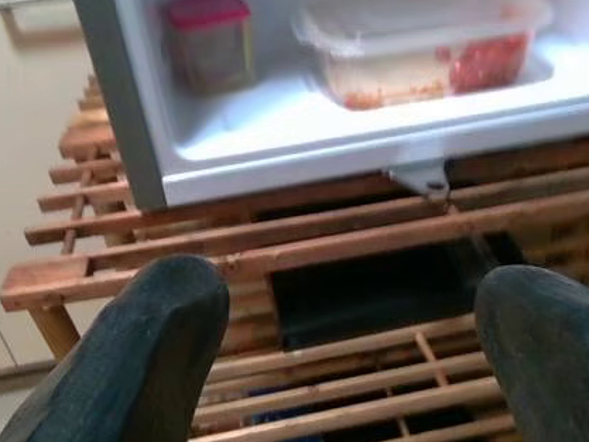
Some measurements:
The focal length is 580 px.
In the comparison between point column 213, row 93 and point column 400, row 216, the closer to the camera is point column 400, row 216.
The distance between the lens and point column 286, row 160 is 17.0 inches.
The camera sees point column 471, row 208 at a depth of 17.0 inches.
Depth-wise, of point column 387, row 26 and point column 44, row 410, the nearer is point column 44, row 410.
